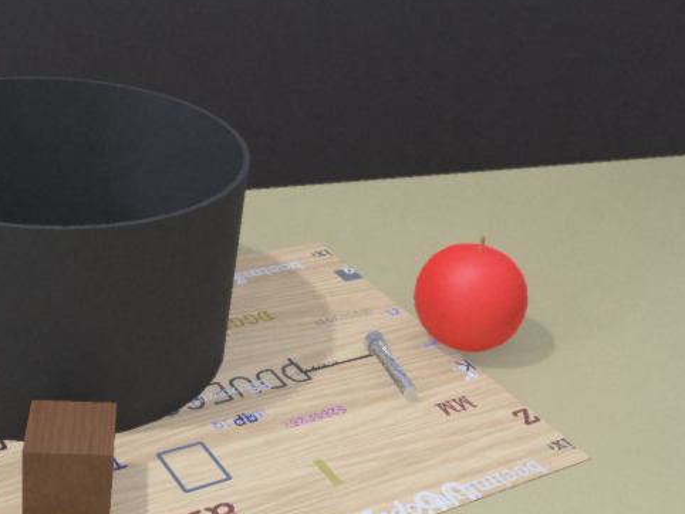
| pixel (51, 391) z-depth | 49.3 cm. |
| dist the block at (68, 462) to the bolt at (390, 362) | 20.7 cm. |
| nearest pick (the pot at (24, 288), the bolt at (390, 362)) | The pot. |
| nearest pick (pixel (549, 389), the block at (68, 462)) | The block at (68, 462). |
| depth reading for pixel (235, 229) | 53.6 cm. |
